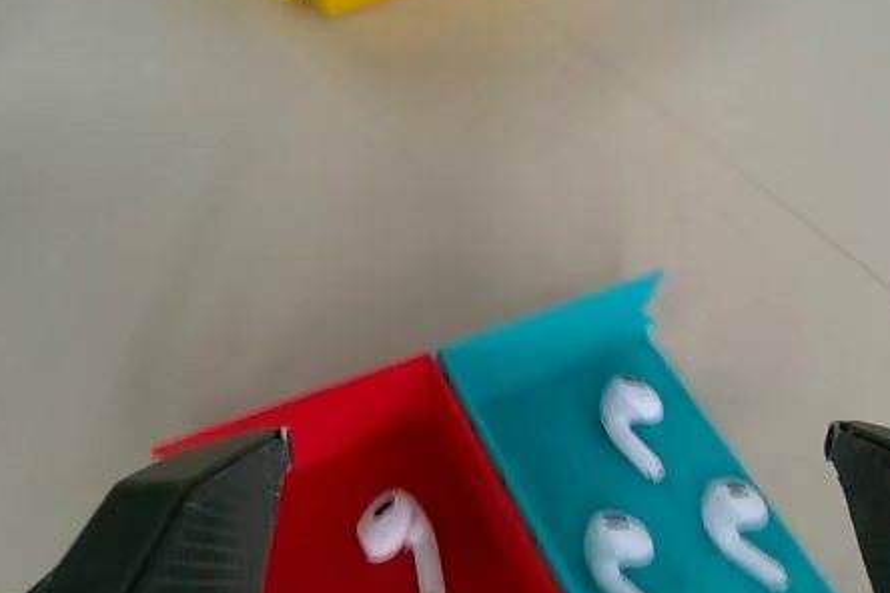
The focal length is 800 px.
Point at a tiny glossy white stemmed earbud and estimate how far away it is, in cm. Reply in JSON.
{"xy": [732, 507], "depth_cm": 22.6}
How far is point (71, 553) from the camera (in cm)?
6.7
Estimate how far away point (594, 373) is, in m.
0.26
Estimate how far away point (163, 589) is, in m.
0.07
